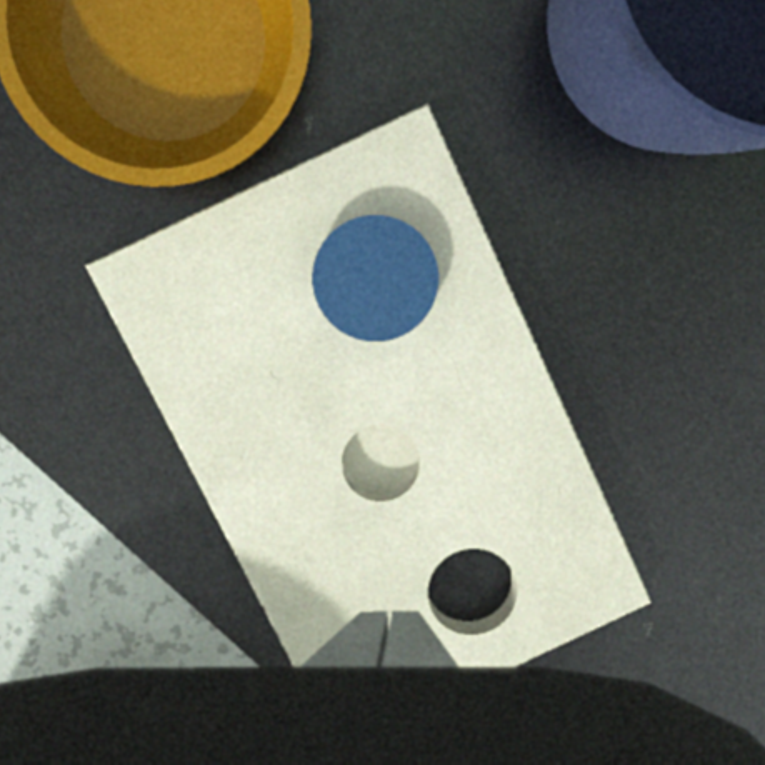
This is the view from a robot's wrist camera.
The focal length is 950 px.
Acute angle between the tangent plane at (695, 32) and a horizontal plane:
0 deg
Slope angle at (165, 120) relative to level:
0 deg
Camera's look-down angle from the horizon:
81 deg
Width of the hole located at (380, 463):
1 inch
